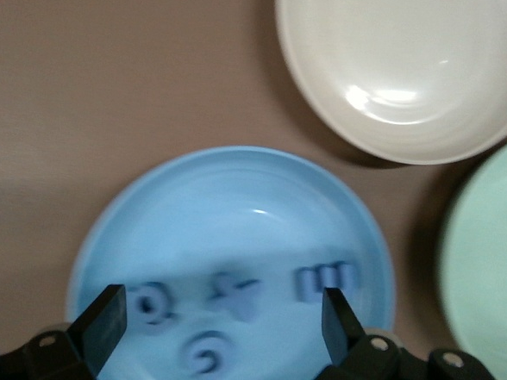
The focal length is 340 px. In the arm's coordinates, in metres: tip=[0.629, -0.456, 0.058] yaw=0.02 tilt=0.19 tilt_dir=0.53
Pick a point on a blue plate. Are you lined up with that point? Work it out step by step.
Blue plate: pixel (224, 242)
Going straight down, the gripper lands at: (216, 271)
Offset right in the image ~ 0.005 m
Offset up in the image ~ 0.020 m
Image right, in the arm's axes = (cos(yaw), sin(yaw)) = (cos(0.02), sin(0.02)) = (1.000, 0.020)
Image up, in the arm's axes = (-sin(yaw), cos(yaw)) = (-0.020, 1.000)
Move = offset right * image right + offset up * image up = 0.005 * (1.000, 0.020) + 0.020 * (-0.020, 1.000) = (0.005, 0.020) m
New position = tip + move = (0.629, -0.456) + (0.005, 0.020) = (0.634, -0.436) m
Length of the move = sqrt(0.005**2 + 0.020**2) = 0.021 m
Lined up (within 0.02 m)? 0.021 >= 0.02, so no
